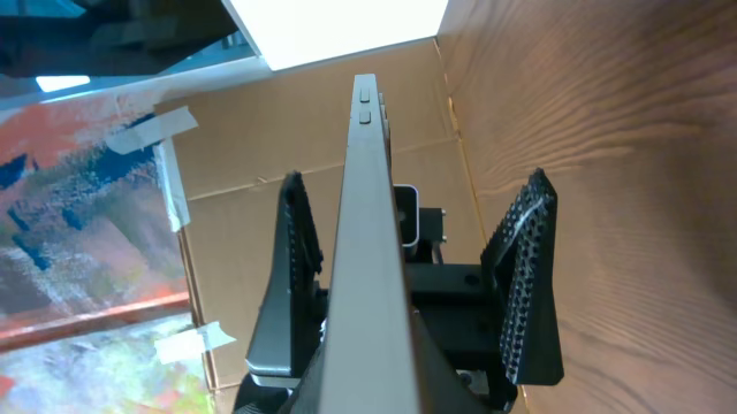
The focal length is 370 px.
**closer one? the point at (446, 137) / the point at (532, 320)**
the point at (532, 320)

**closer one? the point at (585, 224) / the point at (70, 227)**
the point at (585, 224)

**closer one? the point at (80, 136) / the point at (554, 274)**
the point at (554, 274)

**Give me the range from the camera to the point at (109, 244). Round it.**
about 0.75 m

